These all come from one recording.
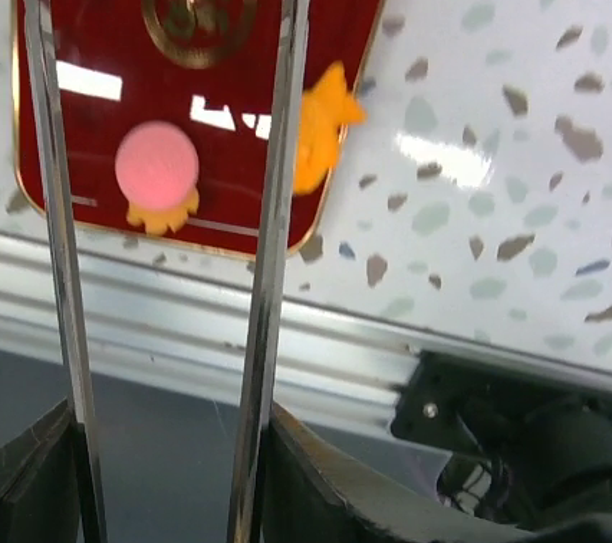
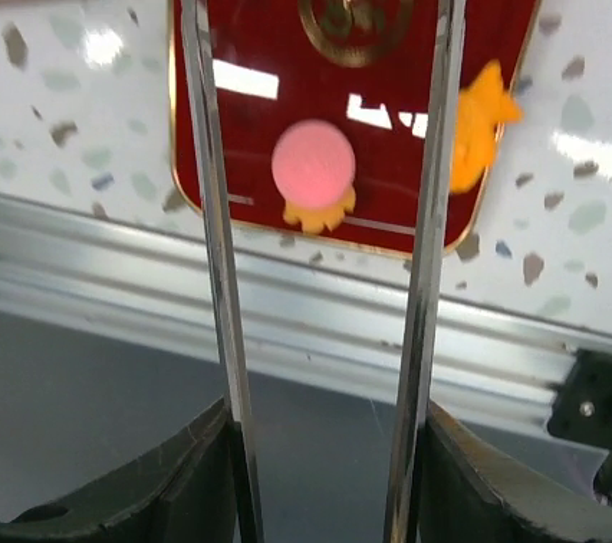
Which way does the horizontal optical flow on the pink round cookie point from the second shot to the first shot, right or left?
left
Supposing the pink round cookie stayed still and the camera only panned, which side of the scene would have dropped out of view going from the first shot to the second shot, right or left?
right
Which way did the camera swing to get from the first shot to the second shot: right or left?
left
